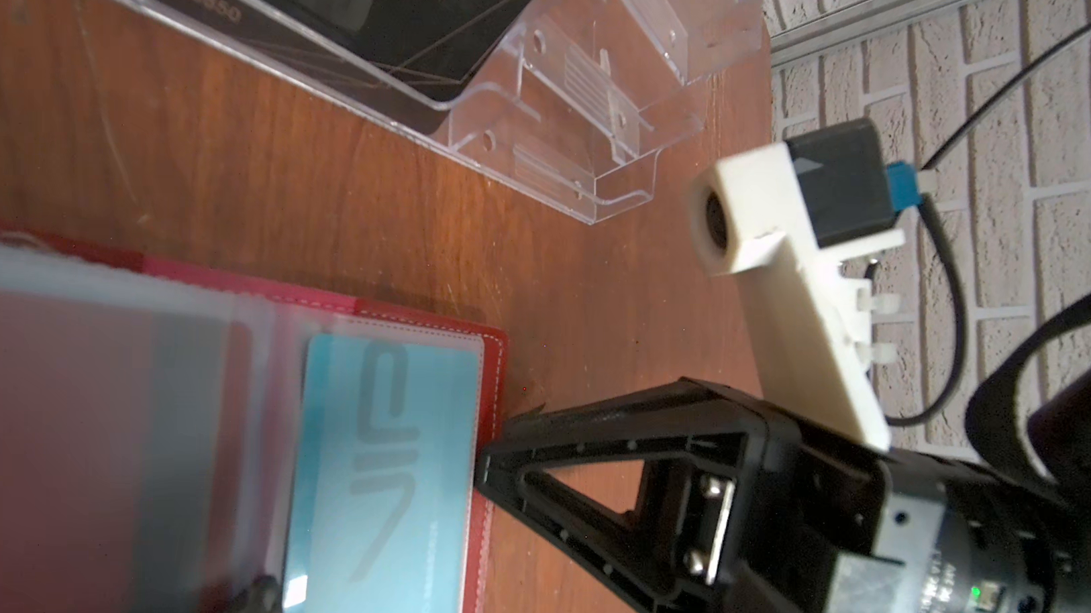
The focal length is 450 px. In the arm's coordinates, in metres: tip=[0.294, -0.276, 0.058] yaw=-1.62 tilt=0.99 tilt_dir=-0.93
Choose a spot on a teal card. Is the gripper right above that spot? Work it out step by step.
Teal card: at (377, 542)
Going straight down, the gripper lands at: (394, 556)
Error right in the picture ≈ -0.006 m
Error up in the picture ≈ 0.005 m
Picture right, in the arm's axes = (cos(yaw), sin(yaw)) = (cos(-1.62), sin(-1.62)) = (-0.049, -0.999)
Picture up, in the arm's axes = (-sin(yaw), cos(yaw)) = (0.999, -0.049)
Move = error right × picture right + error up × picture up = -0.006 × (-0.049, -0.999) + 0.005 × (0.999, -0.049) = (0.005, 0.006) m
New position = tip + move = (0.294, -0.276) + (0.005, 0.006) = (0.299, -0.270) m
Distance to move = √(0.005² + 0.006²) = 0.008 m
Lined up (within 0.02 m)? 0.008 < 0.02, so yes
